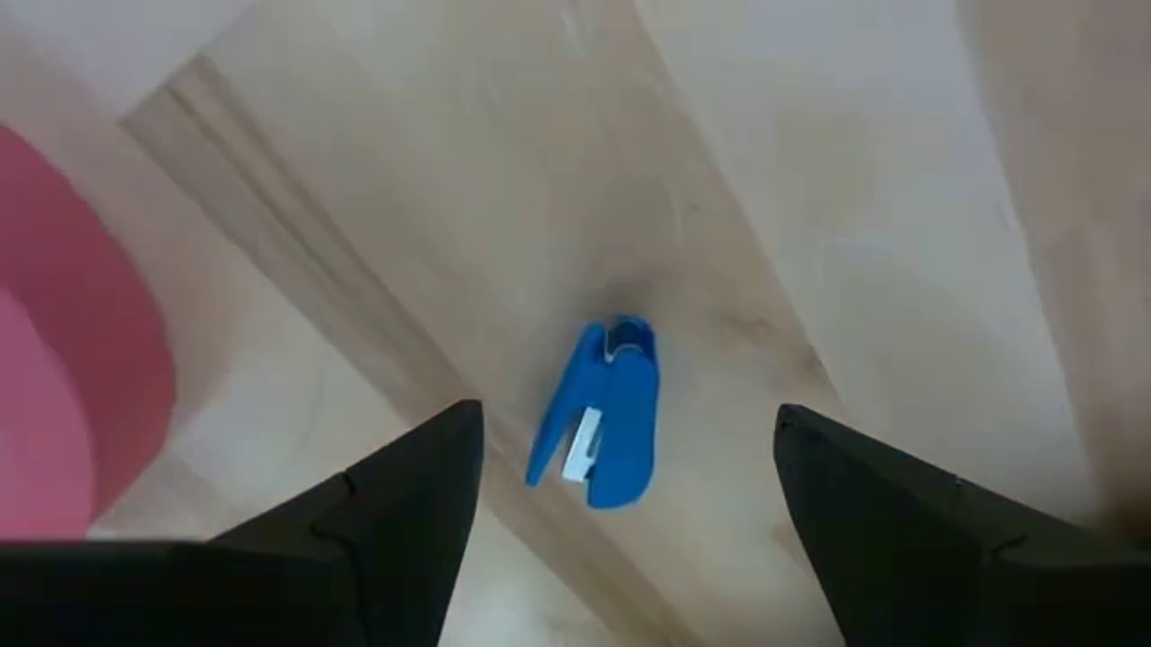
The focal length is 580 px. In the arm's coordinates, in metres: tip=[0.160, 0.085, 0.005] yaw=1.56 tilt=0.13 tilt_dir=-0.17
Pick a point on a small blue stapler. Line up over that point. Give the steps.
Small blue stapler: pixel (608, 385)
Where the gripper would land: (634, 422)
Error right in the image ~ -0.005 m
Error up in the image ~ 0.008 m
Image right, in the arm's axes = (cos(yaw), sin(yaw)) = (cos(1.56), sin(1.56)) = (0.011, 1.000)
Image up, in the arm's axes = (-sin(yaw), cos(yaw)) = (-1.000, 0.011)
Move = error right * image right + error up * image up = -0.005 * (0.011, 1.000) + 0.008 * (-1.000, 0.011) = (-0.008, -0.005) m
Goal = tip + move = (0.160, 0.085) + (-0.008, -0.005) = (0.152, 0.080) m
Distance to move = sqrt((-0.008)**2 + (-0.005)**2) = 0.009 m
Already lined up (within 0.02 m)? 0.009 < 0.02, so yes
